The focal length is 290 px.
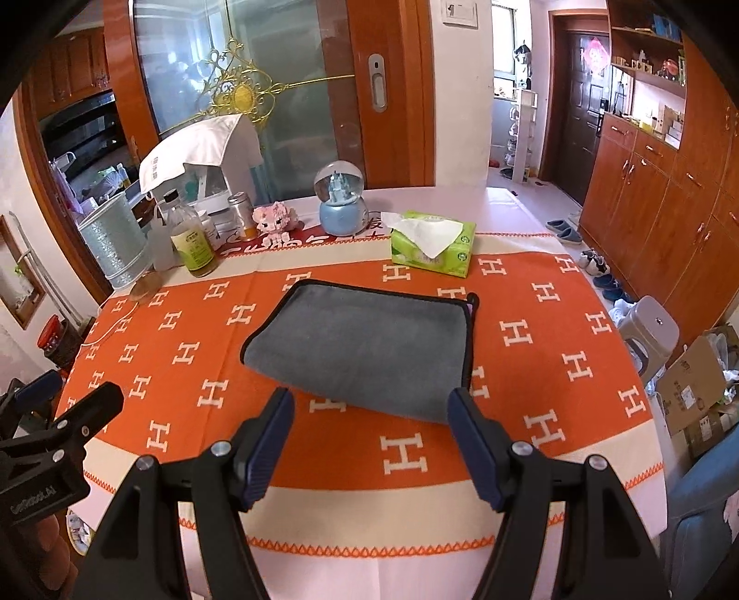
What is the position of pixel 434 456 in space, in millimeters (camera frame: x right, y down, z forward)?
(70, 152, 276)

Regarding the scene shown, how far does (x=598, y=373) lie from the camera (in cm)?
30.6

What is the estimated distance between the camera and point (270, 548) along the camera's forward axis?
8.40 inches

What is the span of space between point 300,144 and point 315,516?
2.727 feet

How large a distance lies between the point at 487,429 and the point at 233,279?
539mm

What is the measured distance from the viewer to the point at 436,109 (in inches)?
21.88

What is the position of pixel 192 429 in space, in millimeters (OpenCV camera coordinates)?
(-245, 154, 310)

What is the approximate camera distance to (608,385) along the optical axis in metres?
0.290

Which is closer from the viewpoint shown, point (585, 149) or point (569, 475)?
point (569, 475)

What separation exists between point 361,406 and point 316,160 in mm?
704

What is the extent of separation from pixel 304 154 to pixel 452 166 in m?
0.421

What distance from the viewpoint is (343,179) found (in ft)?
1.653

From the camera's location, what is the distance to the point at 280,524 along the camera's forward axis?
0.233 metres

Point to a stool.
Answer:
(649,333)

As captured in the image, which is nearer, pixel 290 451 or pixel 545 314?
pixel 290 451

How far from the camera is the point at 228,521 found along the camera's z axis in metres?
0.050

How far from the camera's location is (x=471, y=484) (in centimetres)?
24.9

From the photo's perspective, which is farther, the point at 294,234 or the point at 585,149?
the point at 585,149
